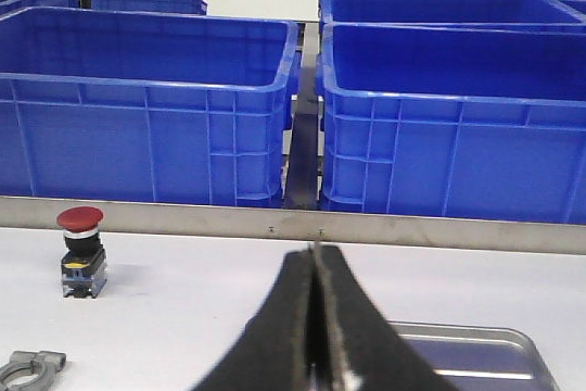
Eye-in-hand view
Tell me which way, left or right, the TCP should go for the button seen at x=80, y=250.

Left

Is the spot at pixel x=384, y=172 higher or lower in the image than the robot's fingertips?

Higher

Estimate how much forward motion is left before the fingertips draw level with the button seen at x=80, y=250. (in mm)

312 millimetres

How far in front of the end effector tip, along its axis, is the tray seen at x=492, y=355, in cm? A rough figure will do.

25 centimetres

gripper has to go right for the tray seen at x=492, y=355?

Yes

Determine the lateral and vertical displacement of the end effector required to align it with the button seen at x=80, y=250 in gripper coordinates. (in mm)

Left 202 millimetres, then down 185 millimetres

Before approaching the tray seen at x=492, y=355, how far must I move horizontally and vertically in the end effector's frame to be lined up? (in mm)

Right 145 millimetres, then down 238 millimetres

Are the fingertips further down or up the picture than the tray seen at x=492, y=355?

Up

